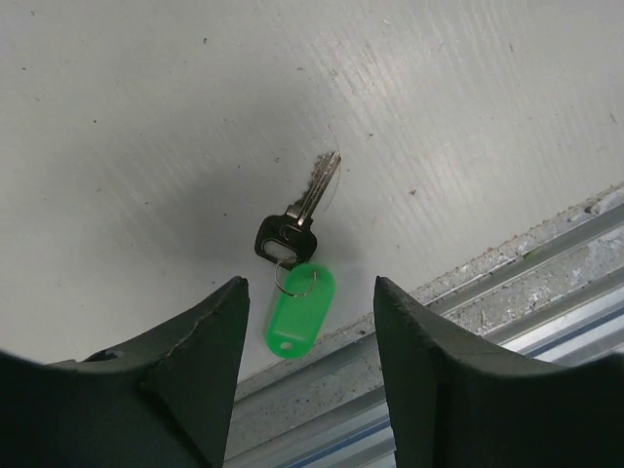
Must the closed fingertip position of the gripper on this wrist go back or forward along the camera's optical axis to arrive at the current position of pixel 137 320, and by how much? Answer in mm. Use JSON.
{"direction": "forward", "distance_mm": 20}

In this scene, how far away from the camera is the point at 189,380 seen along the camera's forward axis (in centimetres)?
8.0

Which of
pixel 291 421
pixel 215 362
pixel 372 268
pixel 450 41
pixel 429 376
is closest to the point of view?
pixel 429 376

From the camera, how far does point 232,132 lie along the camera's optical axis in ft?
0.482

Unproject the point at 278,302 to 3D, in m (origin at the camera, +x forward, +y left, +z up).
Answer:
(0.166, 0.015, -0.028)

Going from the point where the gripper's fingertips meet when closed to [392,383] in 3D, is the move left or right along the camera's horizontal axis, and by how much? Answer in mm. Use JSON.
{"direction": "right", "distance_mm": 24}

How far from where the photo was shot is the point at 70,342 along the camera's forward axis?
0.564 feet

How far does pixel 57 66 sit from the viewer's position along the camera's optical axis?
0.453ft

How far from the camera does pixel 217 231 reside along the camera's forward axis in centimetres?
15.8

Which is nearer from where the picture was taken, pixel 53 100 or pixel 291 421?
pixel 53 100

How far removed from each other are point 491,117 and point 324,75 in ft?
0.221

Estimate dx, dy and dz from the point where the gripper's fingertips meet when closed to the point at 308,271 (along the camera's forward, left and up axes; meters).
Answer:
(0.013, 0.002, 0.004)

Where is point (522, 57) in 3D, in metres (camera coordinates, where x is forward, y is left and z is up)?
(0.142, -0.079, 0.068)

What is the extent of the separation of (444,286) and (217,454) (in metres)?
0.115

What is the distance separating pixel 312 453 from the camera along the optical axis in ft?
0.652

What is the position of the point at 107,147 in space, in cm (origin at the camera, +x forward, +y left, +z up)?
(14.7, 7.9, 3.5)

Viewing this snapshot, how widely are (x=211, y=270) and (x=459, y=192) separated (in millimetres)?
109

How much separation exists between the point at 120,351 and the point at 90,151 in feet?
0.337

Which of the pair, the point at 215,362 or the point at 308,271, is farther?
the point at 308,271

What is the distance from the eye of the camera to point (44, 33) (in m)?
0.135

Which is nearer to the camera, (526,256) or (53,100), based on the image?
(53,100)

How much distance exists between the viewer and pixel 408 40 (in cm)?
13.9

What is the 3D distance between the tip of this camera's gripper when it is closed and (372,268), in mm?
31

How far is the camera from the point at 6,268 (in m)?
0.160

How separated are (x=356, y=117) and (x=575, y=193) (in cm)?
9.8

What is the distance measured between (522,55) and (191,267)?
15.5 cm

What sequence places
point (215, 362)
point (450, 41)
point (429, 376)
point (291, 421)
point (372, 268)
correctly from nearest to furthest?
point (429, 376) < point (215, 362) < point (450, 41) < point (372, 268) < point (291, 421)
